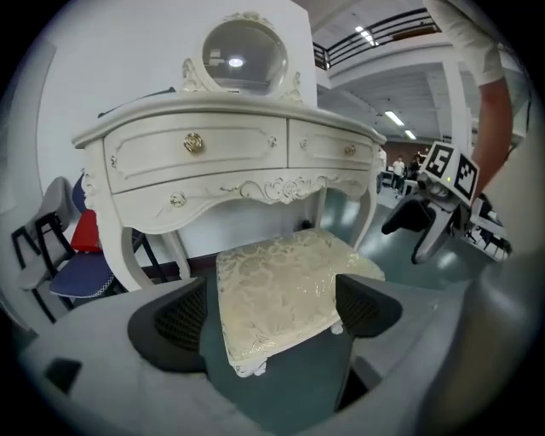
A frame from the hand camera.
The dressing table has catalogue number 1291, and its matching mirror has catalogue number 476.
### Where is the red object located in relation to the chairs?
The red object is on one of the chairs at the left.

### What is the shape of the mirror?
The mirror is round.

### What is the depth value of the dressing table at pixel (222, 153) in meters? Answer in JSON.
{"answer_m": 0.225}

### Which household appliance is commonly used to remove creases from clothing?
An iron

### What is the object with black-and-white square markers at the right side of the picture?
It is a hand-held gripper with black jaws.

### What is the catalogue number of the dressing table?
1291

